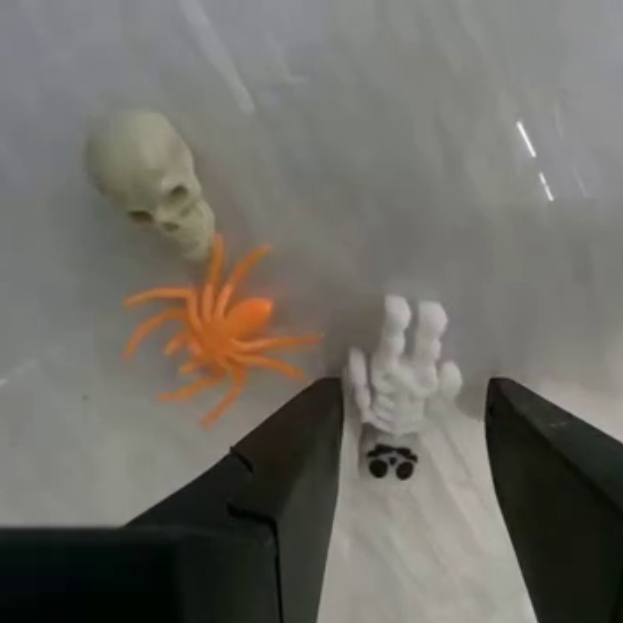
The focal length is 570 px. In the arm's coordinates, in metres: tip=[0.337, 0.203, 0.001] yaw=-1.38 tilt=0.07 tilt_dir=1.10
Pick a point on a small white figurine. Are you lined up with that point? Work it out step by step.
Small white figurine: pixel (403, 388)
Where the gripper would land: (425, 406)
Error right in the picture ≈ -0.004 m
Error up in the picture ≈ 0.004 m
Picture right, in the arm's axes = (cos(yaw), sin(yaw)) = (cos(-1.38), sin(-1.38)) = (0.190, -0.982)
Picture up, in the arm's axes = (-sin(yaw), cos(yaw)) = (0.982, 0.190)
Move = error right × picture right + error up × picture up = -0.004 × (0.190, -0.982) + 0.004 × (0.982, 0.190) = (0.003, 0.005) m
Target = tip + move = (0.337, 0.203) + (0.003, 0.005) = (0.340, 0.208) m
Length of the move = √(0.003² + 0.005²) = 0.006 m
Lined up (within 0.02 m)? 0.006 < 0.02, so yes
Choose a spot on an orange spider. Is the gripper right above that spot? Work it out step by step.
Orange spider: pixel (217, 331)
Where the gripper would land: (425, 406)
Error right in the picture ≈ -0.040 m
Error up in the picture ≈ 0.014 m
Picture right, in the arm's axes = (cos(yaw), sin(yaw)) = (cos(-1.38), sin(-1.38)) = (0.190, -0.982)
Picture up, in the arm's axes = (-sin(yaw), cos(yaw)) = (0.982, 0.190)
Move = error right × picture right + error up × picture up = -0.040 × (0.190, -0.982) + 0.014 × (0.982, 0.190) = (0.006, 0.042) m
Target = tip + move = (0.337, 0.203) + (0.006, 0.042) = (0.343, 0.245) m
Length of the move = √(0.006² + 0.042²) = 0.042 m
Lined up (within 0.02 m)? 0.042 ≥ 0.02, so no
